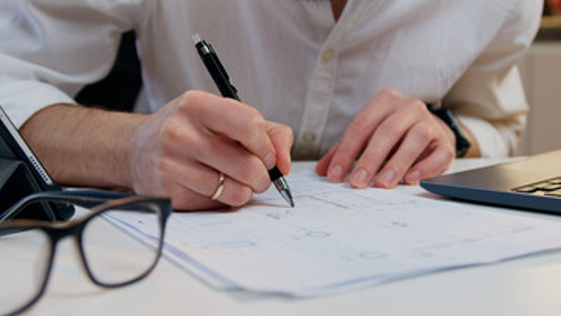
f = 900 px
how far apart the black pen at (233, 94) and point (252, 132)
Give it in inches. 2.1 in.
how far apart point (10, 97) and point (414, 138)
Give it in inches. 11.1 in.
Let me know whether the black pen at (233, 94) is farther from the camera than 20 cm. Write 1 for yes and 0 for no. 1
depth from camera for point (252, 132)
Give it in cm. 48.8 cm.
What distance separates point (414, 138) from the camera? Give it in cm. 61.9 cm.
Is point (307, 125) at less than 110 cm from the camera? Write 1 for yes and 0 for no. 1
